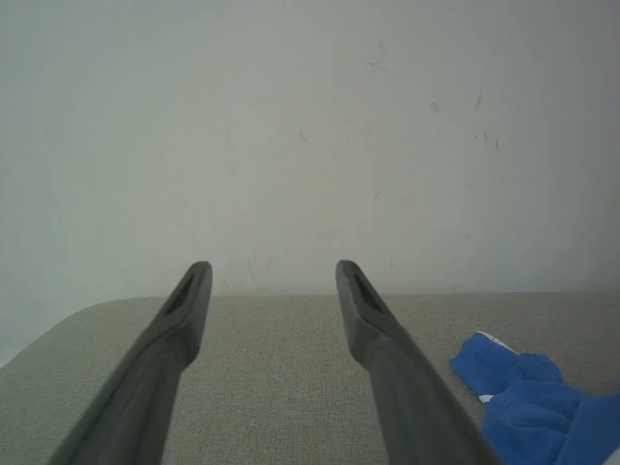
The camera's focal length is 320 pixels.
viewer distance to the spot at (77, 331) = 42.7cm.
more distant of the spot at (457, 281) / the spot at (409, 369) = The spot at (457, 281).
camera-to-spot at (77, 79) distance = 48.6cm.
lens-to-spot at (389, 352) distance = 7.1cm.
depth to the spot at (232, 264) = 60.2cm.
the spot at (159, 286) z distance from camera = 63.2cm.
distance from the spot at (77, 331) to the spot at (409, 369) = 51.8cm.
